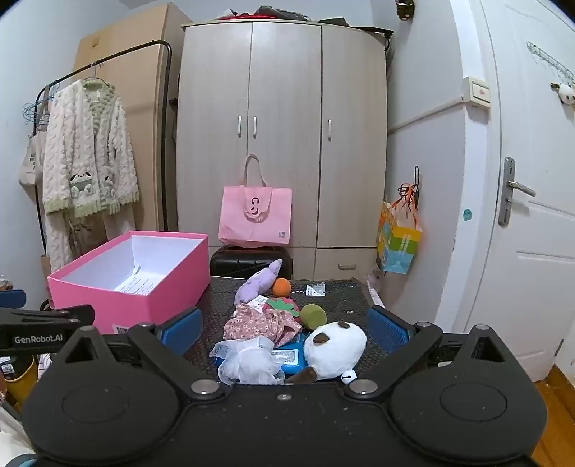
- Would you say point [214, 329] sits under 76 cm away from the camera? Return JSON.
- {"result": true}
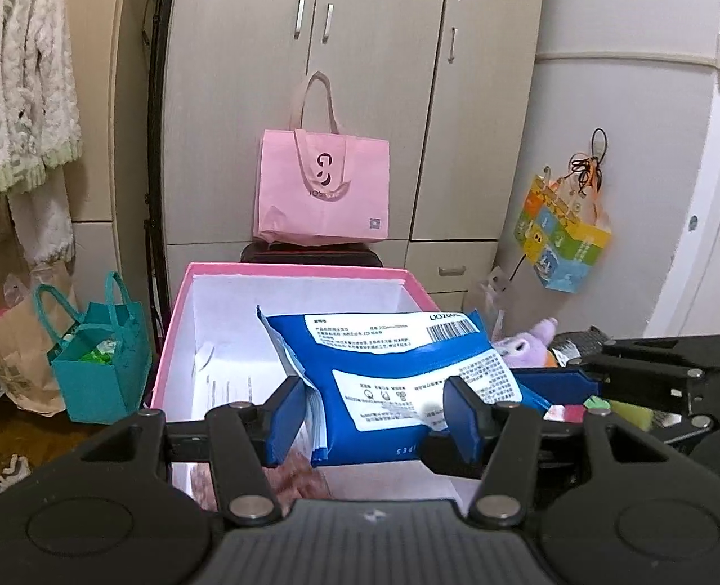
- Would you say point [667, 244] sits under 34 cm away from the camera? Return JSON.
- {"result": false}
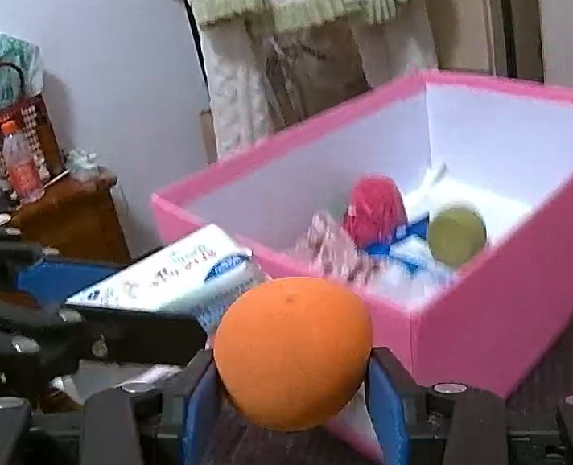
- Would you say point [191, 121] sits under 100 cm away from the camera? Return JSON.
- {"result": false}
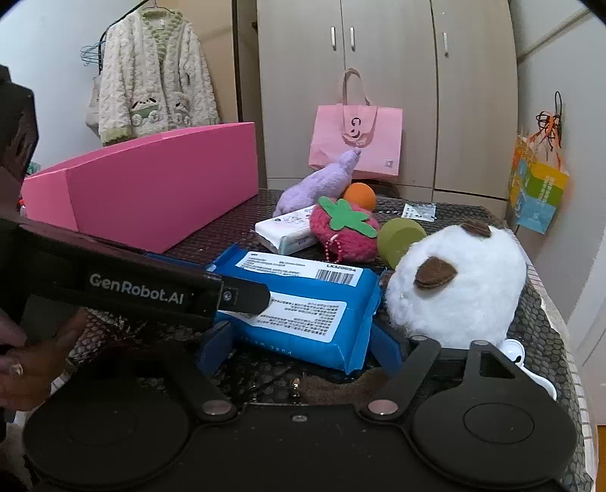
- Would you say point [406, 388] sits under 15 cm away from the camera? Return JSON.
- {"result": true}
